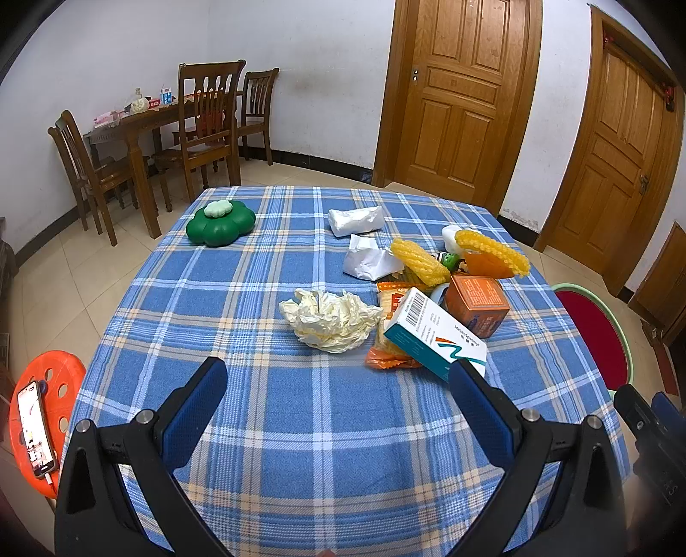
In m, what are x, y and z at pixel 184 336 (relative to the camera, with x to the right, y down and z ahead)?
(-0.142, 0.048, 0.207)

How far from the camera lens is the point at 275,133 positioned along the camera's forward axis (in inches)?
80.41

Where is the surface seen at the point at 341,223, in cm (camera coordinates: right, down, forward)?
(0.2, -7.6, 32.8)

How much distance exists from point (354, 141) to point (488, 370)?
6.523ft

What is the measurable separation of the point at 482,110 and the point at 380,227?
179.7 cm

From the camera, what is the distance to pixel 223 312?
233 millimetres

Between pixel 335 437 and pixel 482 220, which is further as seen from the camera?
pixel 482 220

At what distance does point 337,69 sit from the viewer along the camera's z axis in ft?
4.839

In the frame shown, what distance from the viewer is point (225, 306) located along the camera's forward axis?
0.779ft

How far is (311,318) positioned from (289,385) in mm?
58

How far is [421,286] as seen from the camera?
0.256m

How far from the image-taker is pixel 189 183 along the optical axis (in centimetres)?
119.7

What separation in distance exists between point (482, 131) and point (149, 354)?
82.28 inches

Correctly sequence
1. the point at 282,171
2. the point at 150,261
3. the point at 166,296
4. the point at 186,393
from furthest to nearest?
1. the point at 282,171
2. the point at 150,261
3. the point at 166,296
4. the point at 186,393

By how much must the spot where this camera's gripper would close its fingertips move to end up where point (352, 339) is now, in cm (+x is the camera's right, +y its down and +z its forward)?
(1.0, 0.8, 7.3)

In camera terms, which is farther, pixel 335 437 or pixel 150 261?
pixel 150 261

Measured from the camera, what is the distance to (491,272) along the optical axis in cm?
23.3

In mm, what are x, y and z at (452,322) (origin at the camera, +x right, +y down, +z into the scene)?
(93, 32, 203)

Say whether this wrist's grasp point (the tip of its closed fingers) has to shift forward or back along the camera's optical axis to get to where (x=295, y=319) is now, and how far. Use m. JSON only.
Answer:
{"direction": "forward", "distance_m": 0.066}

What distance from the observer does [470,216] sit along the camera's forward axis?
1.432 feet

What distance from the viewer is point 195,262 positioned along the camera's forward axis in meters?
0.281

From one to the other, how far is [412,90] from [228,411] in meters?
2.137

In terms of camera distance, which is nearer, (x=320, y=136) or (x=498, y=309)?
(x=498, y=309)

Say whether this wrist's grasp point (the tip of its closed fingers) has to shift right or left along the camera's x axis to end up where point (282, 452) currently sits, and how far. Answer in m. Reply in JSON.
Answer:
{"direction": "left", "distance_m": 0.038}

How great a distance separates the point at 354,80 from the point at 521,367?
6.616ft

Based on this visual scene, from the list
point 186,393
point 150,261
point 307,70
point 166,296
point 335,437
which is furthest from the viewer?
point 307,70

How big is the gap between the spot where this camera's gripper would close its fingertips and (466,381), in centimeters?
6.5
